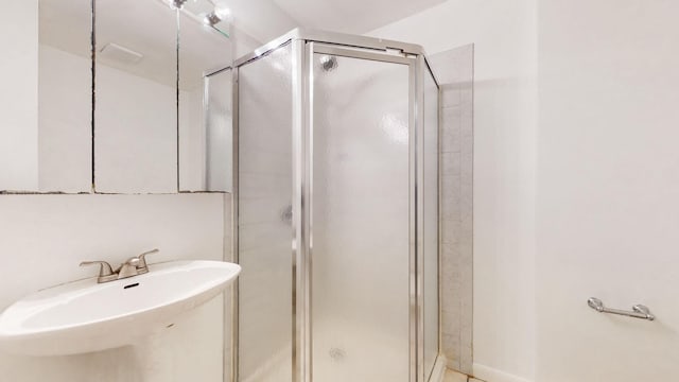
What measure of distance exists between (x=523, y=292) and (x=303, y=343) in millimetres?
1174

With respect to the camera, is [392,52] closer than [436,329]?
Yes

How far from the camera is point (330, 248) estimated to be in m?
1.08

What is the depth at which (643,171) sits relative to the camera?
1.03m

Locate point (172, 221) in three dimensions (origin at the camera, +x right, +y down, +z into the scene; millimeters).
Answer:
(-706, 128, 1069)

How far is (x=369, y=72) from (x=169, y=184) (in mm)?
963

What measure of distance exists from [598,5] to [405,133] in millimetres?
1011

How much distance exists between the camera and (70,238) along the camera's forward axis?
81 cm

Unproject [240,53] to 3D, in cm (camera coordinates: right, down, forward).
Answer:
(-53, -73, 135)

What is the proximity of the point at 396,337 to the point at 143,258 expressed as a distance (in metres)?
1.08

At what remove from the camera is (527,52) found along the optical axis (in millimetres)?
1337

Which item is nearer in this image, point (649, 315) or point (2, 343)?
point (2, 343)

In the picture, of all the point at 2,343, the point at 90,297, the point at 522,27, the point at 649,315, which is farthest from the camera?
the point at 522,27

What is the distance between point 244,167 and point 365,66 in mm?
723

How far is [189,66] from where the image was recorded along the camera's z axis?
3.66ft

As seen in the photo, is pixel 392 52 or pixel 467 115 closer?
pixel 392 52

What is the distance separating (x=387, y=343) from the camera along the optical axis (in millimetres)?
1147

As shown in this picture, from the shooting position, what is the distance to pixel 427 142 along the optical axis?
1.27m

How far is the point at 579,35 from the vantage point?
45.4 inches

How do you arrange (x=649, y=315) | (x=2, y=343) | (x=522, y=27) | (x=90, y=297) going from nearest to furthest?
(x=2, y=343), (x=90, y=297), (x=649, y=315), (x=522, y=27)

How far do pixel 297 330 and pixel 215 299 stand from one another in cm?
48

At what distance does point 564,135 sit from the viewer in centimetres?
118

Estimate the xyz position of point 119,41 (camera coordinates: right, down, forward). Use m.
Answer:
(-0.79, -0.53, 0.91)
